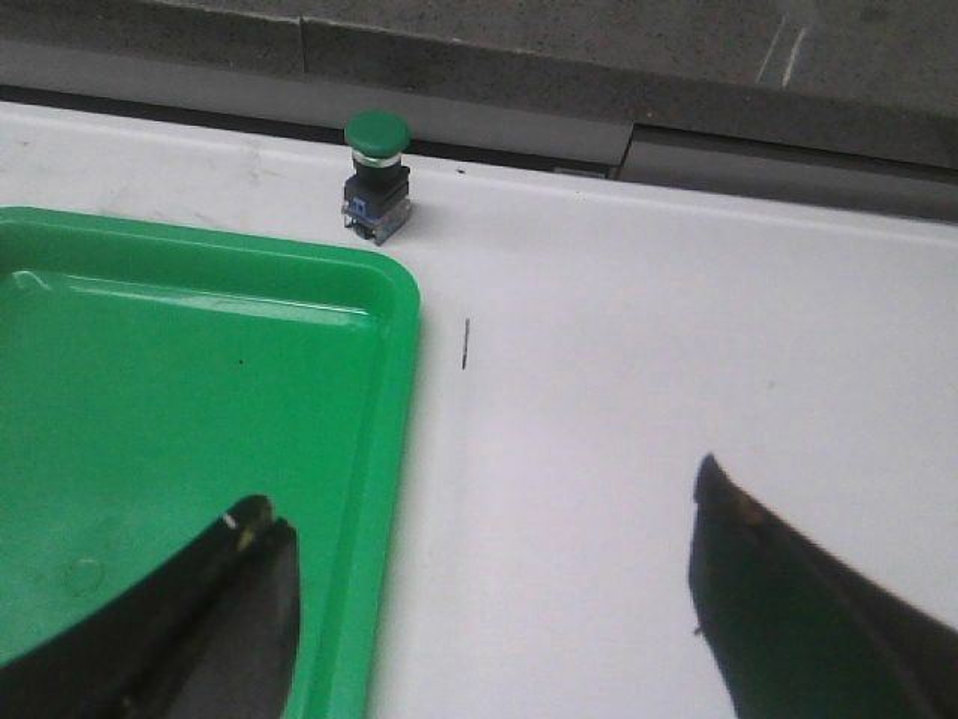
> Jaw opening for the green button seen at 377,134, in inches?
About 1.4 inches
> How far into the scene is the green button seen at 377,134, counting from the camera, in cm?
About 42.9 centimeters
